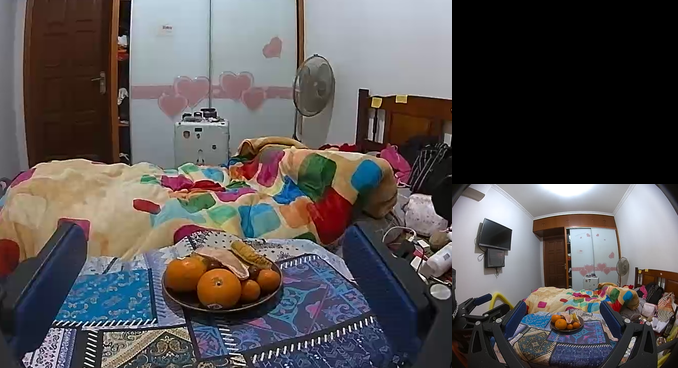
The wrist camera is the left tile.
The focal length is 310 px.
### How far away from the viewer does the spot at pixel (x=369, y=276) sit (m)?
Somewhere near 0.101 m.

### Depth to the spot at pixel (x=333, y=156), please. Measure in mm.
About 964 mm from the camera.

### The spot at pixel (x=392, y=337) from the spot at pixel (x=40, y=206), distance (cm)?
Roughly 90.2 cm in a straight line.

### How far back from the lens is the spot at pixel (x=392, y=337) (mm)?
That's 81 mm.

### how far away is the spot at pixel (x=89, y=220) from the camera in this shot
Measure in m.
It's 0.764 m away.

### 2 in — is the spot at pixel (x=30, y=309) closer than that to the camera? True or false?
False.

